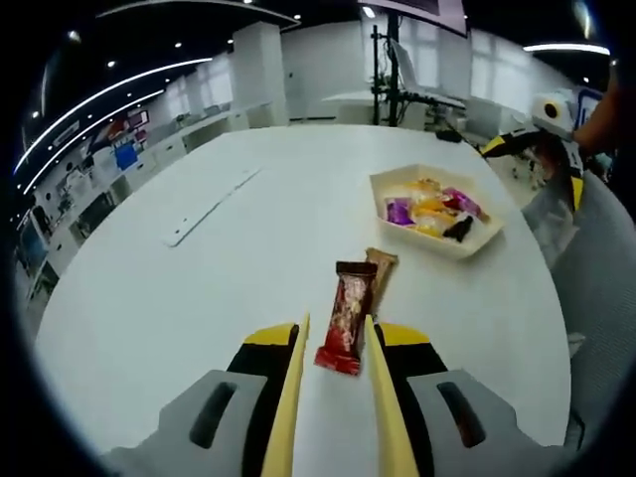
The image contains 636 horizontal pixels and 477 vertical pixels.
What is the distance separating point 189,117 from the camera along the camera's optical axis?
3273 millimetres

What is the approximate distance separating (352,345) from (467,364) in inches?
4.25

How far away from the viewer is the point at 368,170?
0.411m

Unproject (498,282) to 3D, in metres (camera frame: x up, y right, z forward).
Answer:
(-0.056, 0.195, 0.187)

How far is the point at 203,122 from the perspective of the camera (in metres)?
2.205

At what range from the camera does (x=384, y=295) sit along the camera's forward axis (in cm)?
19.8

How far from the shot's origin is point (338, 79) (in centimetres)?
350.1

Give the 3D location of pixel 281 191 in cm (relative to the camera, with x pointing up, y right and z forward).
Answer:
(8.1, -9.4, 37.1)

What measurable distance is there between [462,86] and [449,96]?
1.329 ft

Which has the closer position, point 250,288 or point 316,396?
point 316,396

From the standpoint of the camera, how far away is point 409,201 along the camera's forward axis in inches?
11.15

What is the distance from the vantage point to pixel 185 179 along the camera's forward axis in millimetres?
506

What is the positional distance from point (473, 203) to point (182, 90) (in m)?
6.640

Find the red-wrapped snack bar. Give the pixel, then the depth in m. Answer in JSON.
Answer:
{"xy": [344, 330], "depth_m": 0.157}

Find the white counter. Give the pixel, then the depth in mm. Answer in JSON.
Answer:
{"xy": [199, 288], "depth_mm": 214}

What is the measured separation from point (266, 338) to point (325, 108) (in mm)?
4867

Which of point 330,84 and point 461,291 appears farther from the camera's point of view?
point 330,84

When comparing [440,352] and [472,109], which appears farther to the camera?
[472,109]

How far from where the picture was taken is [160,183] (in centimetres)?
53.5
